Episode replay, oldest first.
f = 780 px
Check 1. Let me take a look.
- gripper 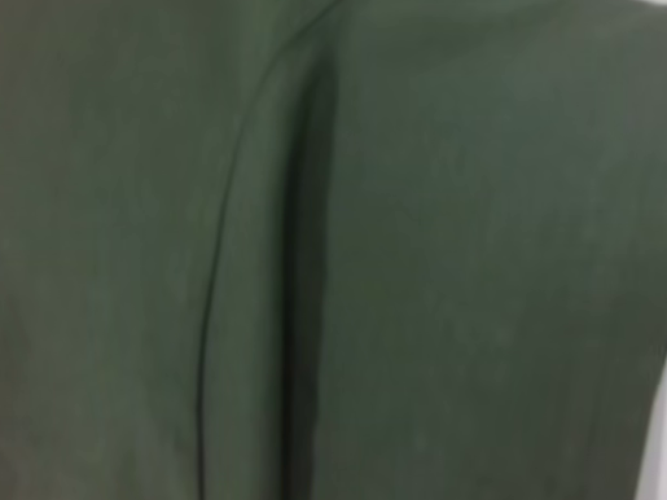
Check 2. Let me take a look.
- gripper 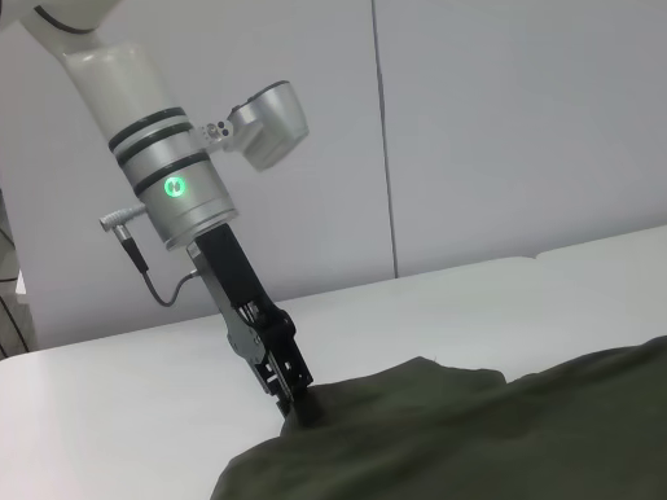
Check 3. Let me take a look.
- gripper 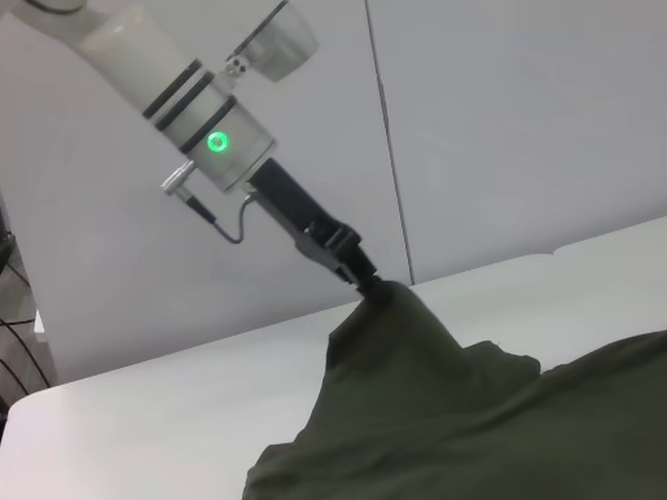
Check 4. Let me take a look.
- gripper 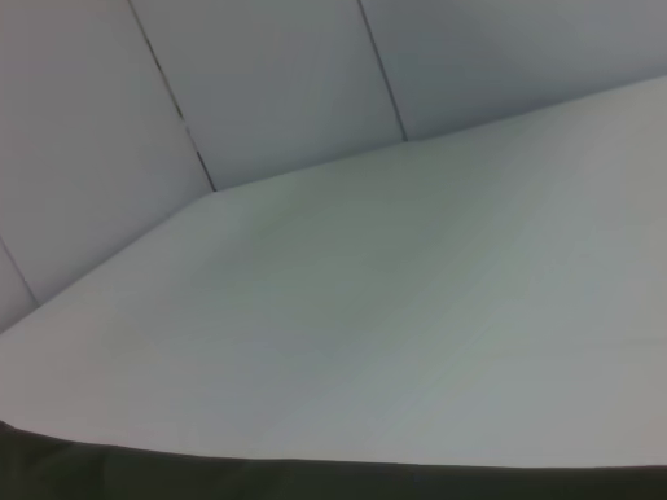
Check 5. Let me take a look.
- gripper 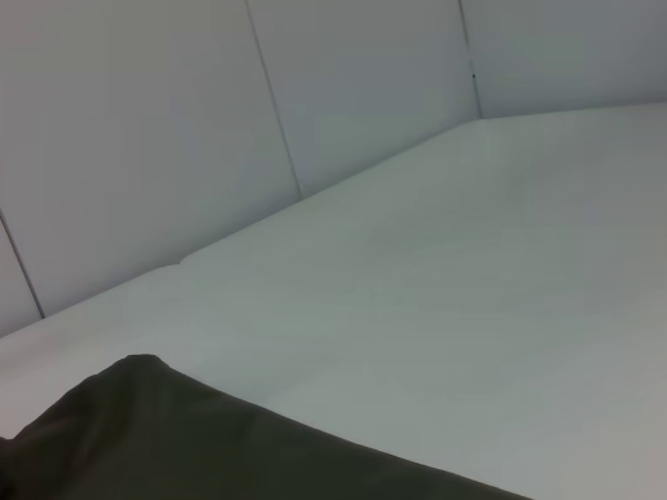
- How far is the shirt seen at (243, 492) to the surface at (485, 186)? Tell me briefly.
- Estimated: 573 mm.
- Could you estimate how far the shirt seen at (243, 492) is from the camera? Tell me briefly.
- Roughly 439 mm from the viewpoint.
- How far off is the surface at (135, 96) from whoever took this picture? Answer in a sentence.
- That's 947 mm.
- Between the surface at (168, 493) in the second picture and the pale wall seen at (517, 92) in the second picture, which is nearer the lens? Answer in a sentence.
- The surface at (168, 493) in the second picture is closer.
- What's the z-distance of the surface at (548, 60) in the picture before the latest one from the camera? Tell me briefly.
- 973 mm from the camera.
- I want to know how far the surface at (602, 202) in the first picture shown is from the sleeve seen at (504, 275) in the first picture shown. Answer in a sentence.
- I get 32 mm.
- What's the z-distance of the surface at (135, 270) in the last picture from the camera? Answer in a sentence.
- Its depth is about 961 mm.
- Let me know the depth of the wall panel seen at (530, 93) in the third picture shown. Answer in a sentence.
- Its depth is about 905 mm.
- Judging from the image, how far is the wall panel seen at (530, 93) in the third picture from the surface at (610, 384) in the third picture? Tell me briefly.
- About 432 mm apart.
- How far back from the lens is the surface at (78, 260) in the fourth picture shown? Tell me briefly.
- Somewhere near 1133 mm.
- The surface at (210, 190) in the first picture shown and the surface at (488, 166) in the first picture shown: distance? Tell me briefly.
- Around 80 mm.
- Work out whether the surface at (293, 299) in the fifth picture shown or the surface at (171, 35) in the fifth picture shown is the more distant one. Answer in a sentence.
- It would be the surface at (171, 35) in the fifth picture shown.
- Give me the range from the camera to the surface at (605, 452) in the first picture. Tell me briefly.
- About 199 mm from the camera.
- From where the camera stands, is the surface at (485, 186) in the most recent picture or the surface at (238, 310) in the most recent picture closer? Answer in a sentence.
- The surface at (238, 310) in the most recent picture is closer.
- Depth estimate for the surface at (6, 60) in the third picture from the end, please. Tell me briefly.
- Roughly 753 mm from the viewpoint.
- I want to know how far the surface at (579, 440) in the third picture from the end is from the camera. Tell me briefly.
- 504 mm or so.
